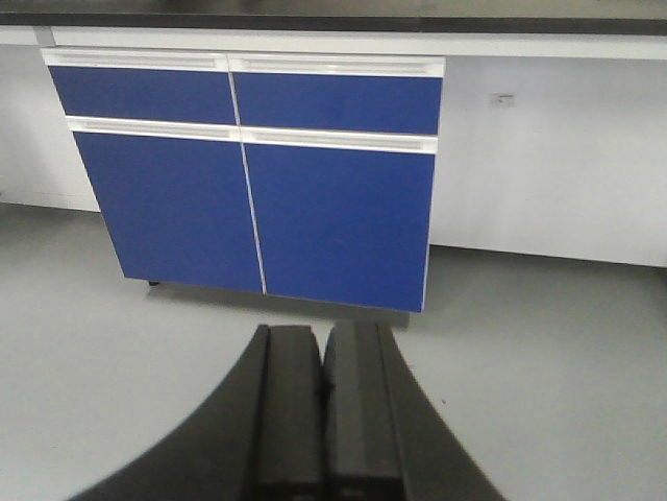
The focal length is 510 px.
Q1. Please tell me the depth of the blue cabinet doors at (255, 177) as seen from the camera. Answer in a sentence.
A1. The distance between the camera and the blue cabinet doors at (255, 177) comes out to 3.6 feet.

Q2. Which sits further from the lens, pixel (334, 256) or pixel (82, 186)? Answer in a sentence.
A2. Of pixel (82, 186) and pixel (334, 256), the one with the larger depth is pixel (82, 186).

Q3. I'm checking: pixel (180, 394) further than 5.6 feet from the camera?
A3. no

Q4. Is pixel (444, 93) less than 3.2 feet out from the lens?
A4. no

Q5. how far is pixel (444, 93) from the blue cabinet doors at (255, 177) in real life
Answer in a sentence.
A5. Measured in 3D, the distance from the blue cabinet doors at (255, 177) to pixel (444, 93) is 1.7 feet.

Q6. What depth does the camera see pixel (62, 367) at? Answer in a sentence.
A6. Looking through the camera, pixel (62, 367) is about 4.1 feet away.

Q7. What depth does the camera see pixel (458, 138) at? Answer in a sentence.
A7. From the lens, pixel (458, 138) is about 4.3 feet away.

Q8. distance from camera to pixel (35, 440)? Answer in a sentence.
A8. The estimated depth of pixel (35, 440) from the camera is 3.5 feet.

